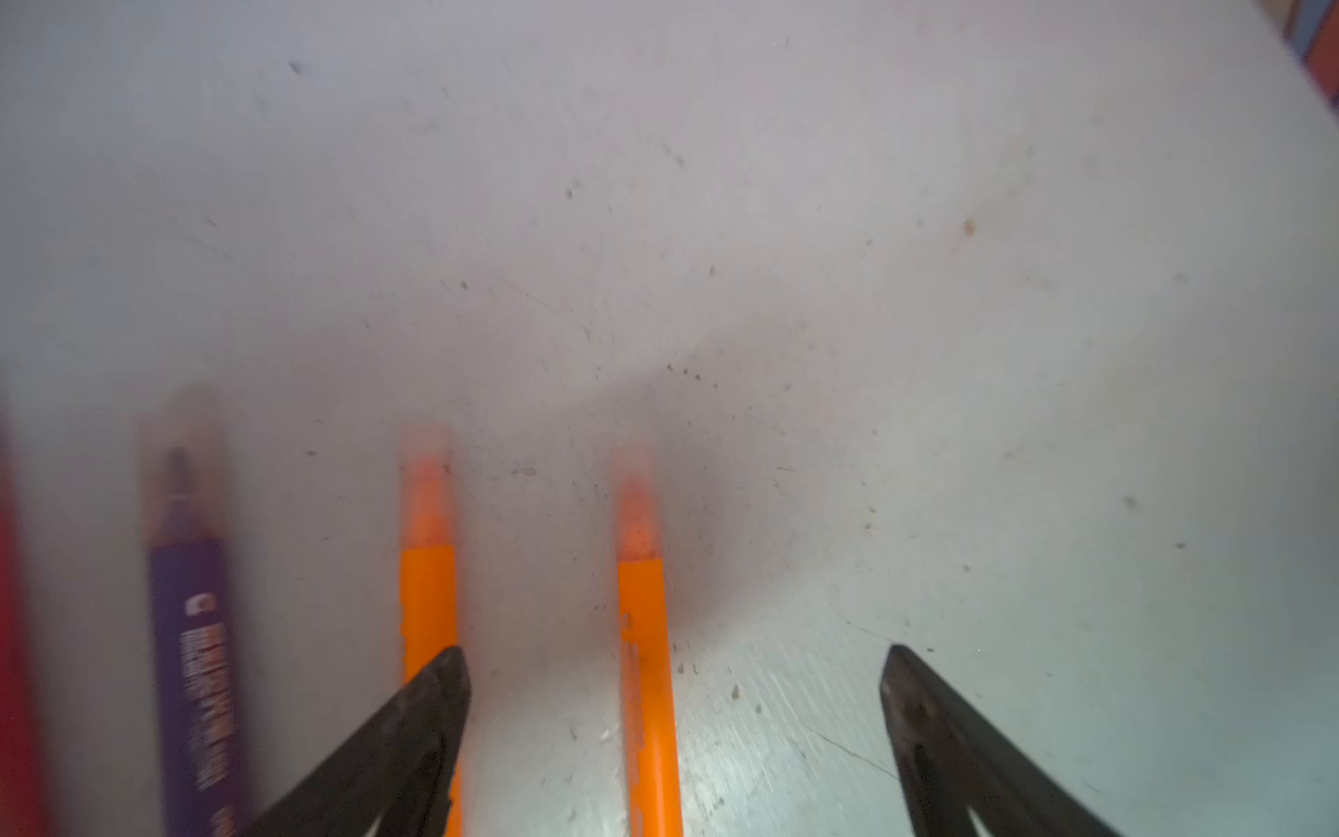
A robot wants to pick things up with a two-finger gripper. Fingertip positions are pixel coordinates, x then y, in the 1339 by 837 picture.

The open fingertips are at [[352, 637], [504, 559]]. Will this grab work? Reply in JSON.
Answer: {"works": false, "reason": "slips"}

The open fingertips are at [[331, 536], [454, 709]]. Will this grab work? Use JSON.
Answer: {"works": false, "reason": "slips"}

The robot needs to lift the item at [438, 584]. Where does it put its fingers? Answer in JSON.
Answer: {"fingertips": [[418, 518], [444, 679]]}

